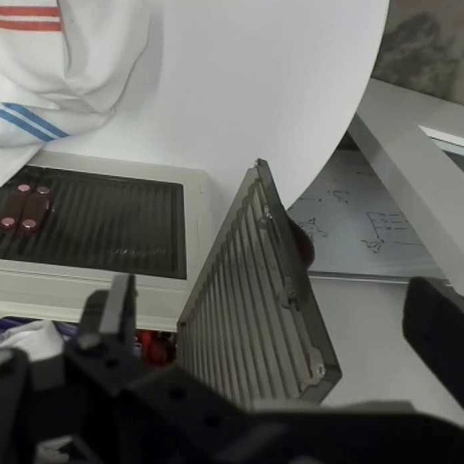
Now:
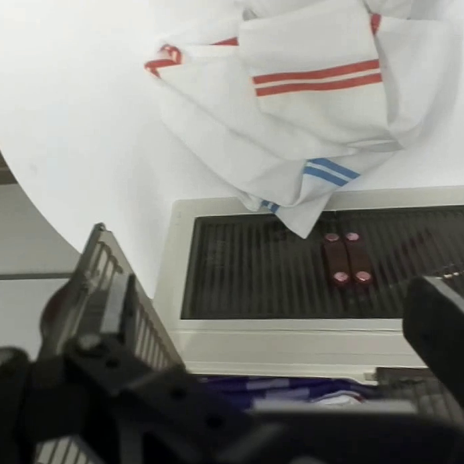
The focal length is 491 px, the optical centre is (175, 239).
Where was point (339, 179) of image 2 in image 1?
[40, 132]
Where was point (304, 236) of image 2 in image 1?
[0, 183]
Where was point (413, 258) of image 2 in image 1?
[89, 217]
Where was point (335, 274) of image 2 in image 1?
[3, 219]
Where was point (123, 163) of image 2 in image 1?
out of view
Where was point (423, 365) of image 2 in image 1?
[35, 304]
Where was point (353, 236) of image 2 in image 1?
[45, 189]
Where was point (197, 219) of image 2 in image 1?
out of view
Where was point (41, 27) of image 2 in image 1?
out of view
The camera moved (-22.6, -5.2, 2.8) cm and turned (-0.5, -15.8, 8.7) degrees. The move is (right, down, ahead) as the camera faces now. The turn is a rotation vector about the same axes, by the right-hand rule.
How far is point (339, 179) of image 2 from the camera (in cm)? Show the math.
In image 1: (40, 132)
Lens distortion: small
With the camera's turn undone = (40, 132) rotated by (0.5, 15.8, -8.7) degrees = (164, 143)
Parallax in x = 164 − 339 = -175 px
Pixels from centre = 164 − 175 = -11 px
Depth = (focal length × move right − pixels from centre × move ahead) ÷ parallax = (491 × (-22.6) − (-11) × 2.8) ÷ (-175) = (-11096.6 − (-30.8)) ÷ (-175) = -11065.8 ÷ (-175) = 63.2 cm
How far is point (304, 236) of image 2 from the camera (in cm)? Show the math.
In image 1: (0, 183)
Lens distortion: small
With the camera's turn undone = (0, 183) rotated by (0.5, 15.8, -8.7) degrees = (135, 198)
Parallax in x = 135 − 304 = -169 px
Pixels from centre = 135 − 175 = -40 px
Depth = (focal length × move right − pixels from centre × move ahead) ÷ parallax = (491 × (-22.6) − (-40) × 2.8) ÷ (-169) = (-11096.6 − (-112)) ÷ (-169) = -10984.6 ÷ (-169) = 65.0 cm
